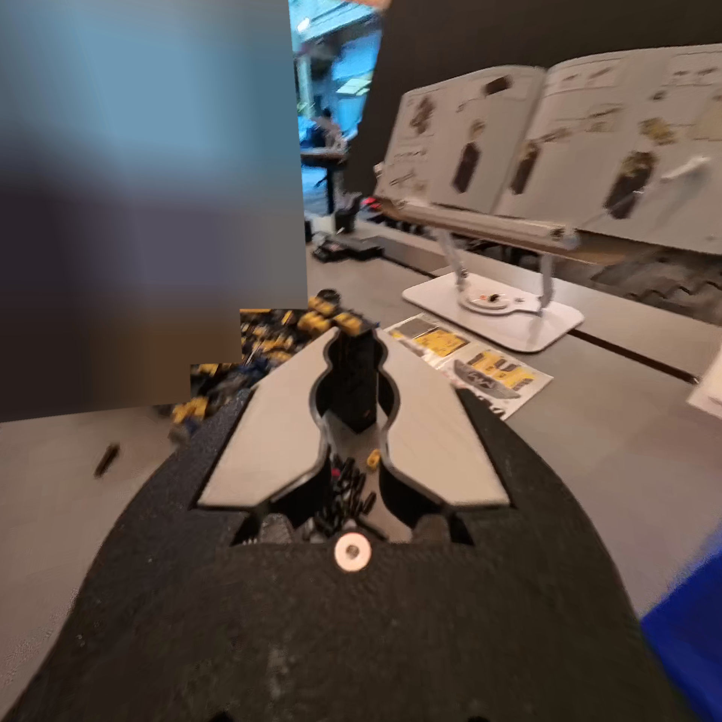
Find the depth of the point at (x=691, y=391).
about 12.2 in
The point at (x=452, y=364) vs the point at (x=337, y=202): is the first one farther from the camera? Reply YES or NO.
NO
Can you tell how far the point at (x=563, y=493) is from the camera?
about 2.6 in
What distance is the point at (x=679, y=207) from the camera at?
about 9.0 in
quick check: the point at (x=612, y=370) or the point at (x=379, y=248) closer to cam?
the point at (x=612, y=370)
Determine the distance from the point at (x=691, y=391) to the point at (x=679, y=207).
about 7.7 in
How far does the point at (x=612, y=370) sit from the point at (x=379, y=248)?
about 18.2 in
